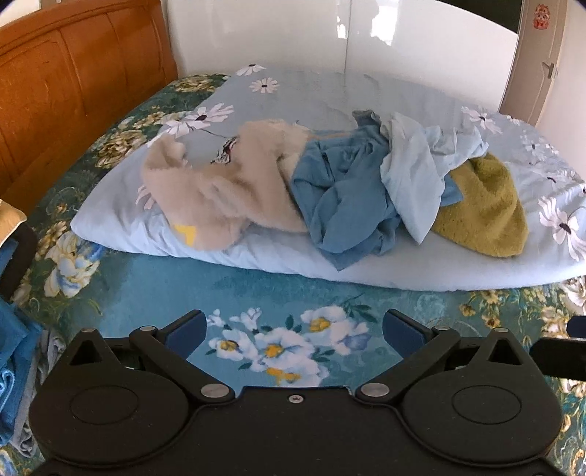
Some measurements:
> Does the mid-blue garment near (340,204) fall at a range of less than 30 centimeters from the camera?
nope
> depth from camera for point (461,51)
41.9 inches
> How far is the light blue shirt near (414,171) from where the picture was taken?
15.8 inches
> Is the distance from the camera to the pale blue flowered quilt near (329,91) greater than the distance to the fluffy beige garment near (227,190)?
yep
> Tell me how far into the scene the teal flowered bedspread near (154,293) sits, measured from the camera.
16.1 inches
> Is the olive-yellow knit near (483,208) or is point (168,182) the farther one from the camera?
the olive-yellow knit near (483,208)
